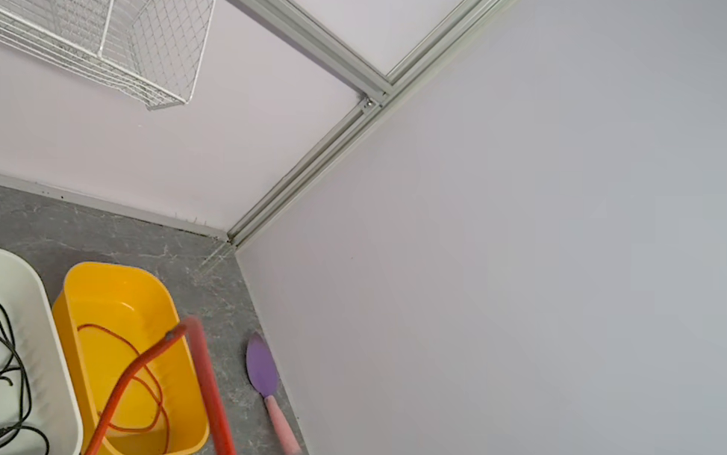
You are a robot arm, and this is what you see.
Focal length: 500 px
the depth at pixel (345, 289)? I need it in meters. roughly 0.912 m
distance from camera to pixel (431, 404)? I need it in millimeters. roughly 809 mm
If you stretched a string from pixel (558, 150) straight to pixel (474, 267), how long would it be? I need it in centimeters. roughly 18.2 cm
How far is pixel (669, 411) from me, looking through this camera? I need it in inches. roughly 27.0 in
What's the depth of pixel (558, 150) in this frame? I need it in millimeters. roughly 792 mm
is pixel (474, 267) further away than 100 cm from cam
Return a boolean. false
